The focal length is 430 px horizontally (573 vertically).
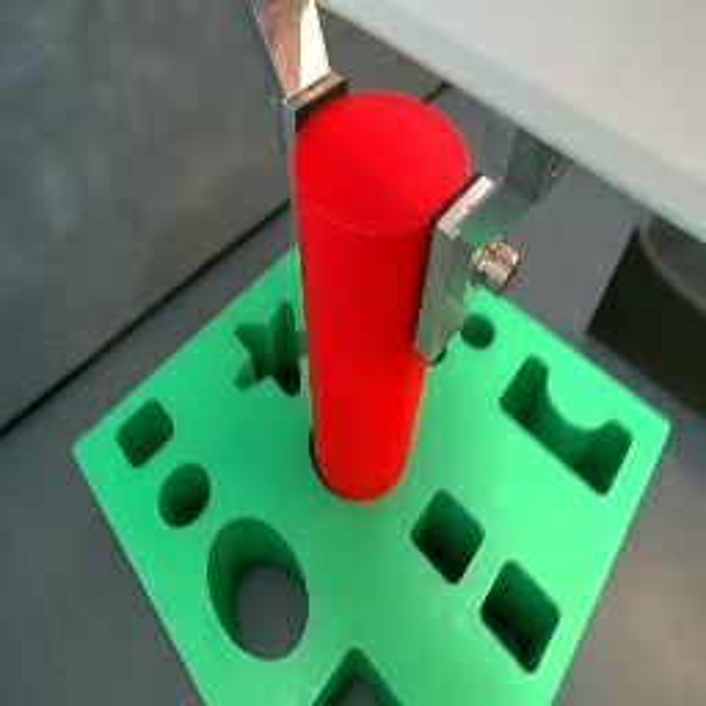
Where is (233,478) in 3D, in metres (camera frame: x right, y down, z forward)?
(-0.057, 0.047, 0.221)

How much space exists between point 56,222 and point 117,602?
0.661 feet

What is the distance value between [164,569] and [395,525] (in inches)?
4.32

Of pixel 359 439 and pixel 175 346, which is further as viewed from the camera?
pixel 175 346

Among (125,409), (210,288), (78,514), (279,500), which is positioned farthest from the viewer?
(210,288)

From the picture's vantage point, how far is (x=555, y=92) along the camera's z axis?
66 mm

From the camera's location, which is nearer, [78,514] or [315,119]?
[315,119]

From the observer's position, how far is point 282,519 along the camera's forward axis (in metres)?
0.210

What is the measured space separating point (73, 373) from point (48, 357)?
1.8 cm

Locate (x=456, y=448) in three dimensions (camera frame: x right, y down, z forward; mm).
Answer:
(58, 36, 225)

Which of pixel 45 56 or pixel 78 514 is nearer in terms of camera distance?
pixel 78 514

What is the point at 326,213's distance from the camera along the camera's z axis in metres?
0.113

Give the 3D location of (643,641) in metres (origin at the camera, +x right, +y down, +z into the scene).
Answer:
(0.158, 0.113, 0.226)

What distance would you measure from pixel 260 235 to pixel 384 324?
0.275 m

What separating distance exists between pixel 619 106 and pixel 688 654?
0.257m

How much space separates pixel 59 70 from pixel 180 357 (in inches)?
7.47

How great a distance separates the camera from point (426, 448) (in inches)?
8.88

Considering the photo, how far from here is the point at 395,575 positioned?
0.196 m

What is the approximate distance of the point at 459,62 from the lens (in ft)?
0.245

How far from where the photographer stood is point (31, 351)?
297 millimetres

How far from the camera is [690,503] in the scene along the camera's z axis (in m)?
0.260

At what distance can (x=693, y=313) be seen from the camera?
10.31 inches

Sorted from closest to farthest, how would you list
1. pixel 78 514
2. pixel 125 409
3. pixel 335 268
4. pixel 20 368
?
pixel 335 268 → pixel 125 409 → pixel 78 514 → pixel 20 368
